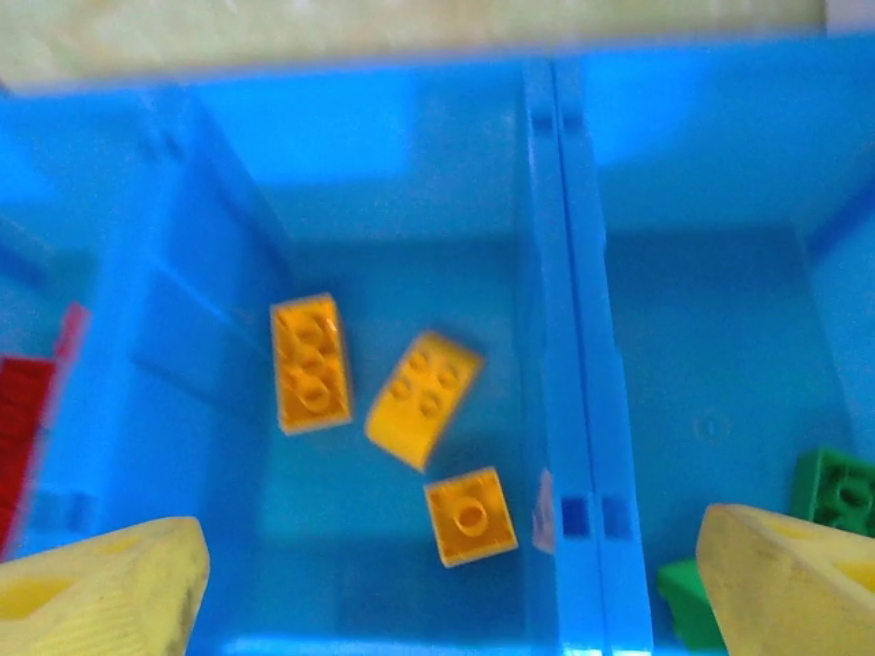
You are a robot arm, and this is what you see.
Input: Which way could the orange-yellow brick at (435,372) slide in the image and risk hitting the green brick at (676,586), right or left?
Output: Right
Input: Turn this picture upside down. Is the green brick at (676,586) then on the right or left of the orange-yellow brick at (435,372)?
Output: Left
